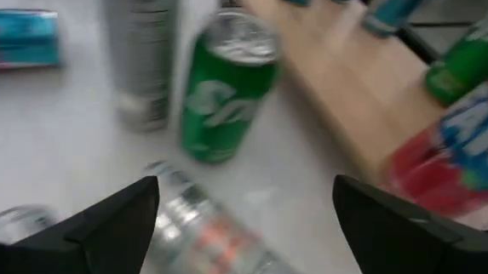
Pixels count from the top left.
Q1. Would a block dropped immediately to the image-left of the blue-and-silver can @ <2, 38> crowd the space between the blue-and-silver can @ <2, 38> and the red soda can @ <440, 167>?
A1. no

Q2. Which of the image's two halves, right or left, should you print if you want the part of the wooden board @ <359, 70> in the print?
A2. right

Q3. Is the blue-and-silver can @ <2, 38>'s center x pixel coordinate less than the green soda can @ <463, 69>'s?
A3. yes

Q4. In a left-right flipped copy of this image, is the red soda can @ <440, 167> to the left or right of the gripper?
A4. left

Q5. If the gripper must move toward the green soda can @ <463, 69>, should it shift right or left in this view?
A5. right

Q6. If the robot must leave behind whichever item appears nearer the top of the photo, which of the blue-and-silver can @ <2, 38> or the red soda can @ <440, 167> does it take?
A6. the red soda can

